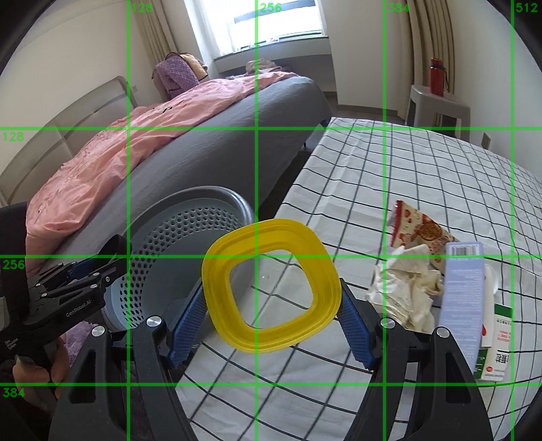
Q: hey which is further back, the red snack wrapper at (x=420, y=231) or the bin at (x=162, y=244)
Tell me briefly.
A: Looks like the bin.
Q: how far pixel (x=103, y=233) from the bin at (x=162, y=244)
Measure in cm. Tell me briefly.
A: approx 13.2 cm
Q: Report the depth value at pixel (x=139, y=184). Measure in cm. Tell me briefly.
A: Close to 38.5 cm.
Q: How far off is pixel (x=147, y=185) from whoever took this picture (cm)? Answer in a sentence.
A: The depth is 38.3 cm.
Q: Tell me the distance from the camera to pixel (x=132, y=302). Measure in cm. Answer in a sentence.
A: Pixel (x=132, y=302) sits about 27.8 cm away.
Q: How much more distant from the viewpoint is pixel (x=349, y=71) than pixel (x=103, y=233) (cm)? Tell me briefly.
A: Close to 103.6 cm.
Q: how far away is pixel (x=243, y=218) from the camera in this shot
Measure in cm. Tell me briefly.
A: 25.1 cm from the camera.
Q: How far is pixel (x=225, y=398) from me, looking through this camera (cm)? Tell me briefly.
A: Roughly 13.4 cm from the viewpoint.
